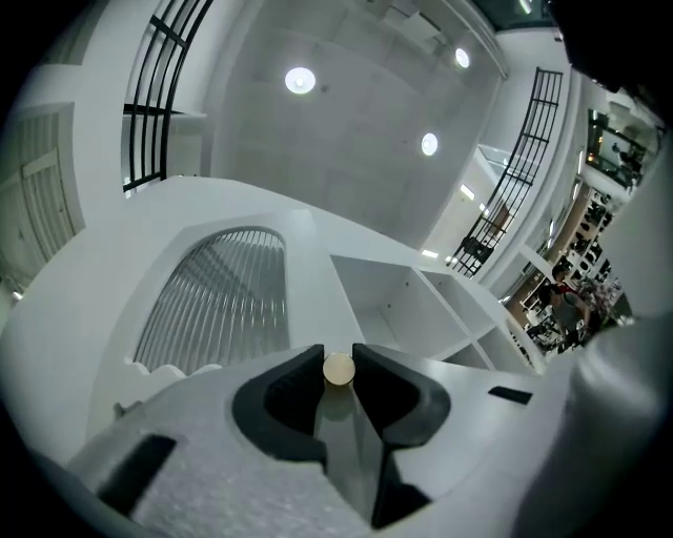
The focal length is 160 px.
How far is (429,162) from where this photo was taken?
3.859 meters

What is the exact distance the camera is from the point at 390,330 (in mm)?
607

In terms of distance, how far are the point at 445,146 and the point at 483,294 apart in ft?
15.090

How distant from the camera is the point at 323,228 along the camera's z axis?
1.257 metres

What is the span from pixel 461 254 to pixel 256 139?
6.726 m

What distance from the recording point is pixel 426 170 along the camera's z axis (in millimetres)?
4029

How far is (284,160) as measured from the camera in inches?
144.14

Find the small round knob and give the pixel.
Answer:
(338, 370)

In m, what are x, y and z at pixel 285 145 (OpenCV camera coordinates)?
(-1.332, -3.192, 3.407)

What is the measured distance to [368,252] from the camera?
1181 mm

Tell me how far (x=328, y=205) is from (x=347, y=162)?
4.585ft

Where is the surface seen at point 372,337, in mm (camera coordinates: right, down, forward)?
(133, 259, 551)

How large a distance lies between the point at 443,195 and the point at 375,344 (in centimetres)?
574.3

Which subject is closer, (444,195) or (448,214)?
(444,195)

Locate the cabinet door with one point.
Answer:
(221,305)

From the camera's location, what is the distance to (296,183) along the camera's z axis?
4.148 metres

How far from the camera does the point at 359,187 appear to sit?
448.1cm

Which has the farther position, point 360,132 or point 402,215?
point 402,215

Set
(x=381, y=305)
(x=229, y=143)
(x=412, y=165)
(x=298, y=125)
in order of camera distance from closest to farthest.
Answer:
1. (x=381, y=305)
2. (x=229, y=143)
3. (x=298, y=125)
4. (x=412, y=165)
